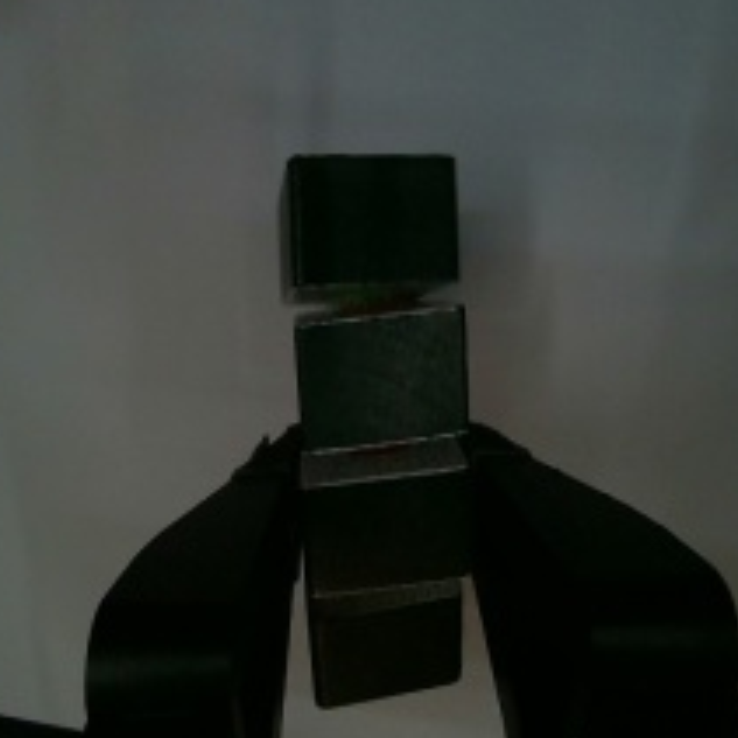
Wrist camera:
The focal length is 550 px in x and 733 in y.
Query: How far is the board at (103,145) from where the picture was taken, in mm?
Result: Approx. 168 mm
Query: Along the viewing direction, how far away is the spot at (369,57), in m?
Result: Approx. 0.157 m
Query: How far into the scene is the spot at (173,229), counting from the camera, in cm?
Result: Approx. 17.5 cm
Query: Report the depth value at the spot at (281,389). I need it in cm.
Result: Approx. 18.8 cm
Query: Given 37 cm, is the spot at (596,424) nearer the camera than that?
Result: Yep
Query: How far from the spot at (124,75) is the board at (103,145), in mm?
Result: Approx. 18 mm
